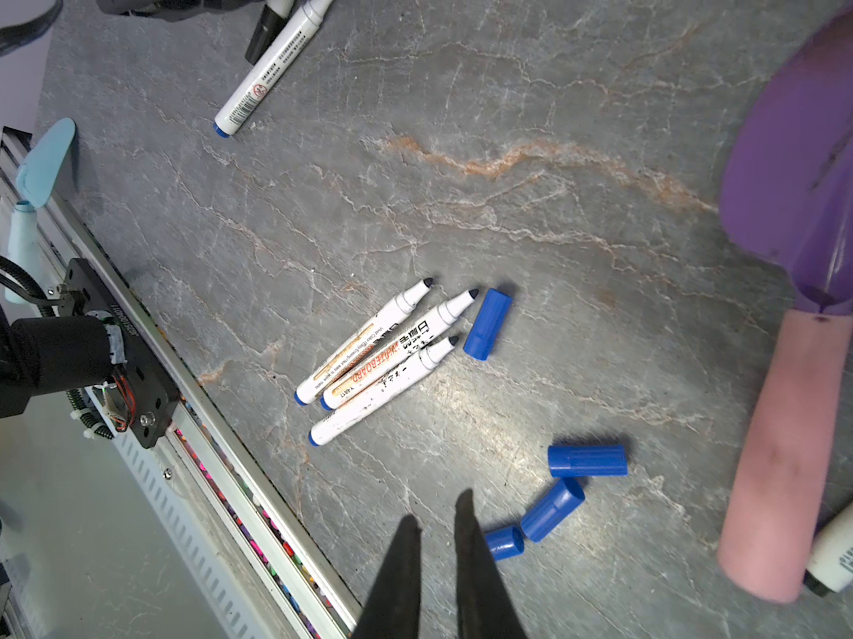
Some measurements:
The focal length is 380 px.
An instruction says 'move ___ from the blue-ended pen seen at x=272, y=70 to reach the purple trowel seen at x=850, y=162' in the camera's view. Which word would make it wrong, right or left?
[A] right [B] left
Answer:
B
If someone denied that the purple trowel seen at x=850, y=162 is farther from the camera than the blue-ended pen seen at x=272, y=70, would they be wrong or right?
[A] right [B] wrong
Answer:
A
If the arm on the image's right takes whichever of the two is further right, which does it take, the purple trowel seen at x=850, y=162 or the blue-ended pen seen at x=272, y=70?
[A] the purple trowel [B] the blue-ended pen
Answer:
A
